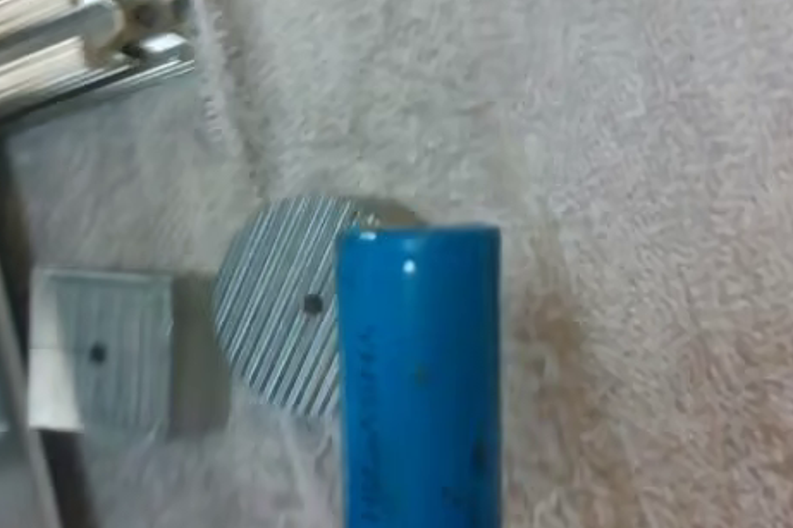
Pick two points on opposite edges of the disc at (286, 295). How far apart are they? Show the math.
Real size ≈ 4.7 cm
Edges: (264, 400), (308, 197)
Size in pixels = √((308 - 264)² + (400 - 197)²) = 208 px
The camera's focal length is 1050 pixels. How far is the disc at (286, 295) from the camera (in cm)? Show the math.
Depth = focal length × real size / size in pixels = 1050 × 4.7 / 208 = 23.7 cm
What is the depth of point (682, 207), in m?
0.222
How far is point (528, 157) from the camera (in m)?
0.234
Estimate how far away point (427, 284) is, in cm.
9.4
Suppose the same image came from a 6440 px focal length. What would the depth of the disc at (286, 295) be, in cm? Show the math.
Depth = focal length × real size / size in pixels = 6440 × 4.7 / 208 = 145.5 cm
